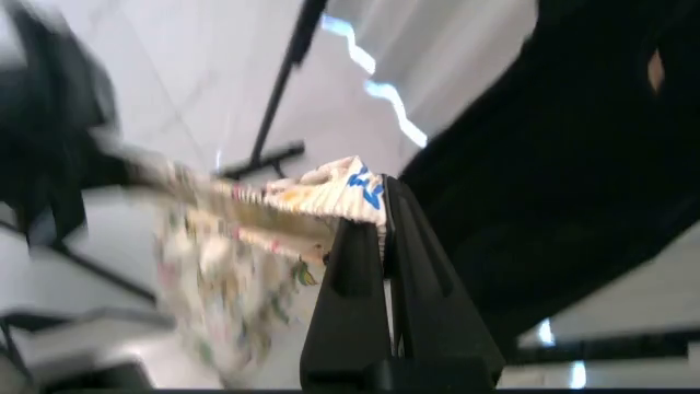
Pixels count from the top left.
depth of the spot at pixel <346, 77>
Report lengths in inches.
58.4
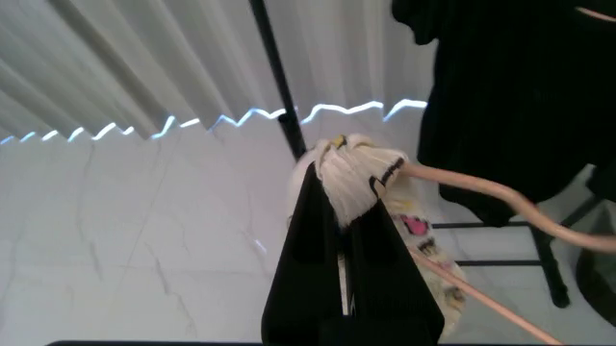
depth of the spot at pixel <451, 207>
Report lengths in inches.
48.2
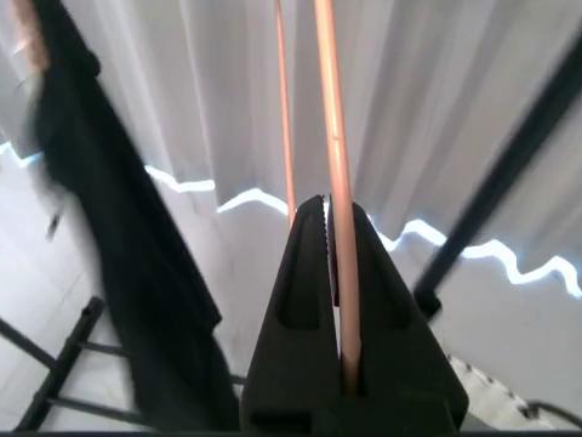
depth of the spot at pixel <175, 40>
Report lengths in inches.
39.7
